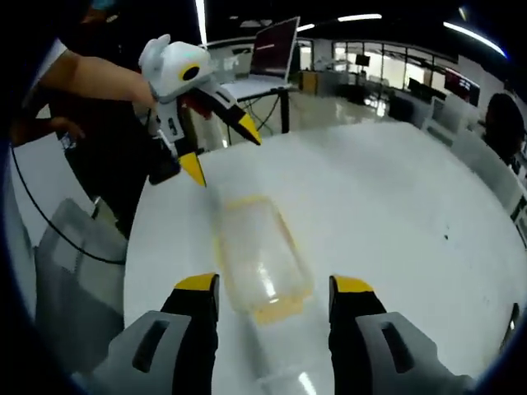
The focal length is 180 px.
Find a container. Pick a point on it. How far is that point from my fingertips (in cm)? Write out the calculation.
Where the fingertips would meet: at (285, 271), depth ≈ 12.8 cm
Container: at (259, 257), depth ≈ 23.5 cm
Forward = object depth - fingertip depth = 23.5 - 12.8 = 10.7 cm
Right of the fingertips ≈ -2.6 cm
Down from the fingertips ≈ 2.4 cm
Straight-line distance = sqrt(forward^2 + right^2 + down^2) = sqrt(10.7^2 + (-2.6)^2 + 2.4^2) = 11.3 cm
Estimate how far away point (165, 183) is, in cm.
38.5
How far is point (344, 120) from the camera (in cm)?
270.3
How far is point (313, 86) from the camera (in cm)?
394.9
